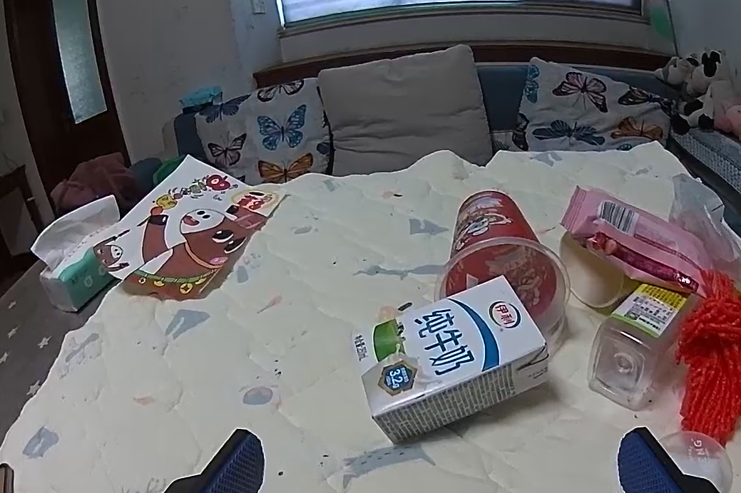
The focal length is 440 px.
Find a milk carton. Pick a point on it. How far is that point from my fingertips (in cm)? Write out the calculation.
Where the fingertips would meet: pixel (435, 423), depth ≈ 13.1 cm
Milk carton: pixel (439, 363), depth ≈ 24.9 cm
Ahead = object depth − fingertip depth = 24.9 − 13.1 = 11.8 cm
Right of the fingertips ≈ 0.2 cm
Down from the fingertips ≈ -0.4 cm
Distance = √(ahead² + right² + down²) = √(11.8² + 0.2² + (-0.4)²) = 11.8 cm
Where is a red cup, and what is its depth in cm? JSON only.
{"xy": [495, 241], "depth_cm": 26.7}
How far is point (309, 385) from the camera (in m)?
0.308
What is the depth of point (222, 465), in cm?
8.8
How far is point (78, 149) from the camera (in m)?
1.888
